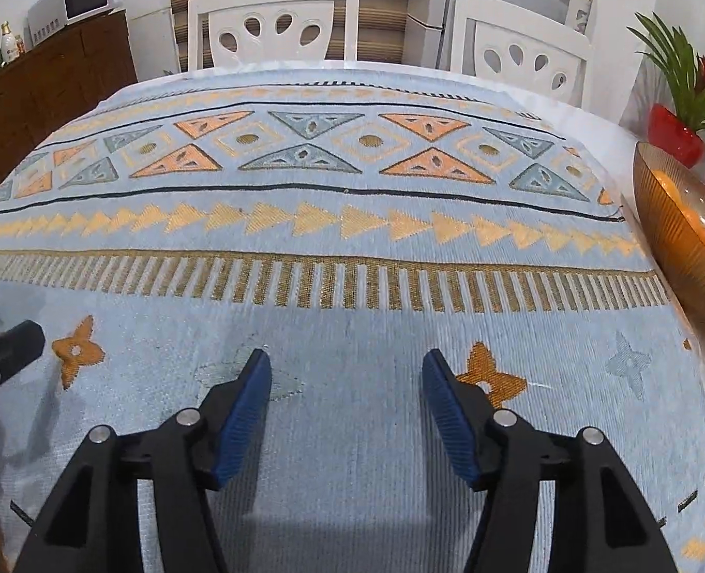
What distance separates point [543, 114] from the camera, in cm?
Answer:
37.0
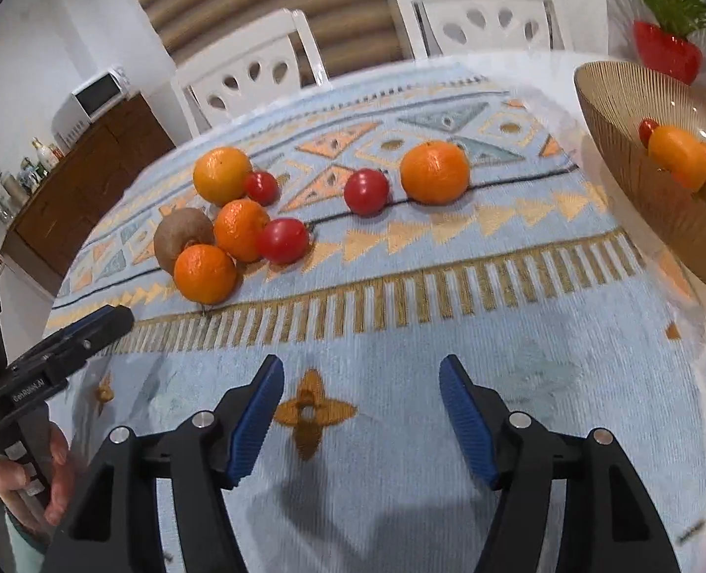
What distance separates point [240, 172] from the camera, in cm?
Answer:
24.3
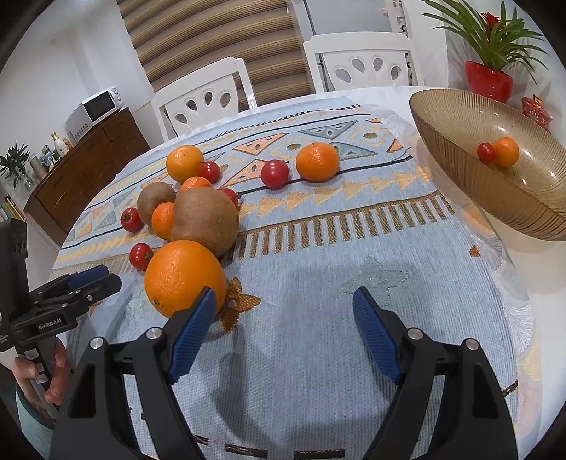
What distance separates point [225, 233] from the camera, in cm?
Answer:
16.5
